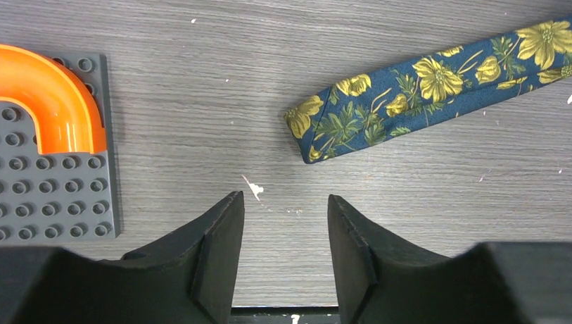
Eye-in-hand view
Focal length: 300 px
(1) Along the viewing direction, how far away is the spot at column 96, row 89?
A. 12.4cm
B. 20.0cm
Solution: B
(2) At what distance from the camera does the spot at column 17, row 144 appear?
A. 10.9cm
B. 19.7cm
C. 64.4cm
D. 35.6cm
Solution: B
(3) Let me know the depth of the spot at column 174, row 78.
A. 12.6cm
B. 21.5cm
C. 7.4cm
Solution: B
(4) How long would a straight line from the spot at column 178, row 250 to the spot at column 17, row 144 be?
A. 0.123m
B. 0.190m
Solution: B
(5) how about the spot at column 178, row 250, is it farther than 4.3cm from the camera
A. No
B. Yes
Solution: B
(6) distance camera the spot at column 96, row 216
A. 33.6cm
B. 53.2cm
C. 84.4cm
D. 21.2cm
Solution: D
